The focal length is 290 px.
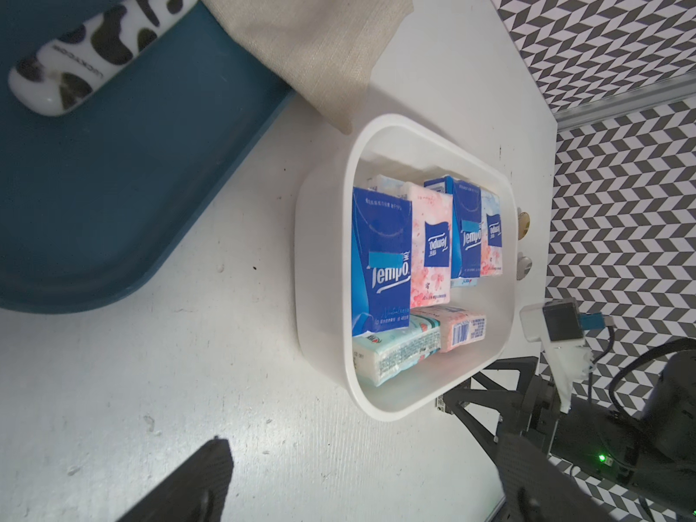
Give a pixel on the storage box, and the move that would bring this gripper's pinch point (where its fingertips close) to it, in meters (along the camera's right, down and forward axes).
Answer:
[315, 279], offset (-0.018, -0.044, 0.075)

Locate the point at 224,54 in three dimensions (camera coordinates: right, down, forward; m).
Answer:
(-0.064, -0.100, 0.157)

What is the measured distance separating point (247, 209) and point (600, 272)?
0.778 metres

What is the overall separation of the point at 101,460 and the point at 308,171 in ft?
0.596

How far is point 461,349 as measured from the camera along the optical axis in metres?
0.277

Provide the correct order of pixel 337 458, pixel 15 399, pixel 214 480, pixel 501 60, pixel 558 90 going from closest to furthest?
pixel 214 480 → pixel 15 399 → pixel 337 458 → pixel 501 60 → pixel 558 90

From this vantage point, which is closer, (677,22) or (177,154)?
(177,154)

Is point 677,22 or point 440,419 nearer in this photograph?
point 440,419

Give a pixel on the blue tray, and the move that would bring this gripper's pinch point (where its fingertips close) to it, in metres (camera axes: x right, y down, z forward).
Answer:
(90, 203), offset (-0.106, -0.077, 0.029)

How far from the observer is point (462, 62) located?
36.2cm

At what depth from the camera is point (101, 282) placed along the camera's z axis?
12.4cm

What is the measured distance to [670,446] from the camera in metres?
0.208

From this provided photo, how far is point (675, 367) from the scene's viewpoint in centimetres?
20.2

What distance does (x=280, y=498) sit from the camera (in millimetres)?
192

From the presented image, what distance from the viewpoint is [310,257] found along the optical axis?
171 mm

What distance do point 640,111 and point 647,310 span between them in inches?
15.19

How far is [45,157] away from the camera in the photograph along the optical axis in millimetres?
113

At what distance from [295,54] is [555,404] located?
0.319 m

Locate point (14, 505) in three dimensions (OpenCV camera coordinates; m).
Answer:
(-0.130, 0.089, 0.109)
